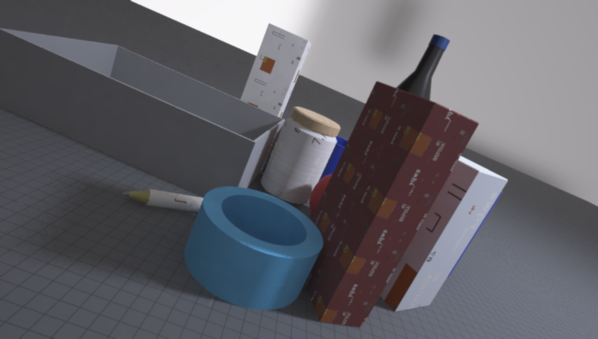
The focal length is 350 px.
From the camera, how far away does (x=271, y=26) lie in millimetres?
568

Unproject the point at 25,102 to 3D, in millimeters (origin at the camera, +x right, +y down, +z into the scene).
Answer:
(-301, -73, 391)

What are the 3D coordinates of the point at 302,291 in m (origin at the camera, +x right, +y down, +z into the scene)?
(0.003, 0.106, 0.309)

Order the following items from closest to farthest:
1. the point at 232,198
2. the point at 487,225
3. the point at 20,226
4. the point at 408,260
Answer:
the point at 20,226
the point at 232,198
the point at 408,260
the point at 487,225

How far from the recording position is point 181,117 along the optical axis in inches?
14.79

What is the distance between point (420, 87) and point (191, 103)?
1.253 ft

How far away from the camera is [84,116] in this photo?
0.388 meters

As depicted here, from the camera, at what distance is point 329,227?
30.7 cm

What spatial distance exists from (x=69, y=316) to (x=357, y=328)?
0.676 ft

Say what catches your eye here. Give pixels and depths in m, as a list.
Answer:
- box (381, 198): 0.253 m
- jar (300, 156): 0.449 m
- bin (135, 112): 0.380 m

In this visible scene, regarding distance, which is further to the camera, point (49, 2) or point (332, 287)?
point (49, 2)

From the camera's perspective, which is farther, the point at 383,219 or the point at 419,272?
the point at 419,272

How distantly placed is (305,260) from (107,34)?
1243 mm

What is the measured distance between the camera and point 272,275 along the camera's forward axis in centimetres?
25.6

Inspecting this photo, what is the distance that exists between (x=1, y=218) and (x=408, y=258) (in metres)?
0.325

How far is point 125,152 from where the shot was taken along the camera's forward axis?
0.393 m

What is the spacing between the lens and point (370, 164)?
27.7 cm

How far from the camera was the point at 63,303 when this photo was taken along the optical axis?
20.4 cm
